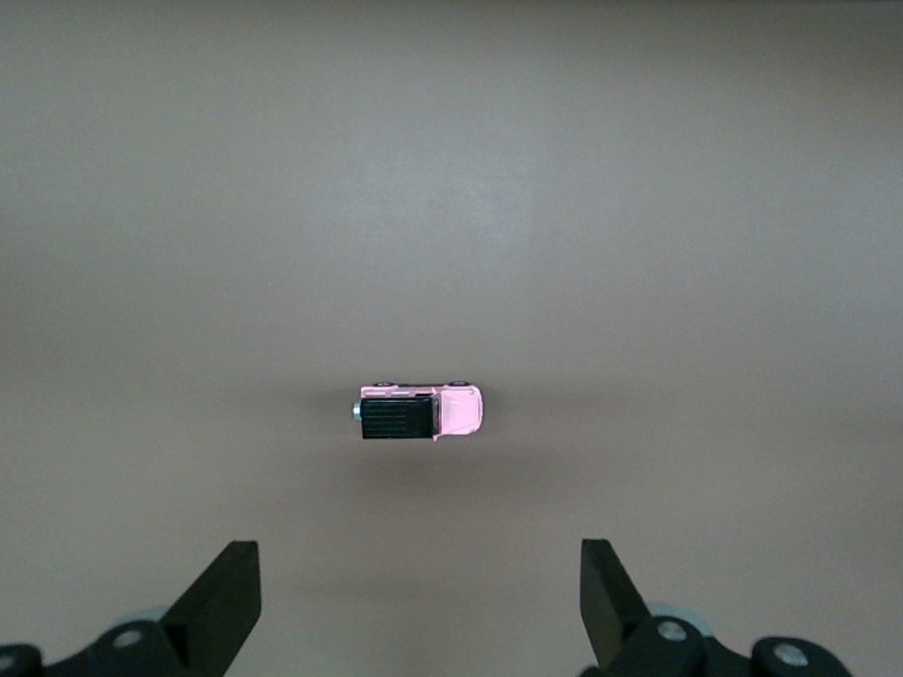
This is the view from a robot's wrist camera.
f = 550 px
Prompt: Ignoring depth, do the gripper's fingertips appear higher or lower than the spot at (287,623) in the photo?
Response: Higher

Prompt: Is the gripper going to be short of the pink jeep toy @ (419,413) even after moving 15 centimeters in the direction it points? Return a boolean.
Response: True

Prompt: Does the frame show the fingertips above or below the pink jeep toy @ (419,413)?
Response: Below

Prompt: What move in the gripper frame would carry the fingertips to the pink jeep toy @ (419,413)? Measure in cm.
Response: Left: 2.6 centimeters, down: 3.9 centimeters, forward: 37.5 centimeters

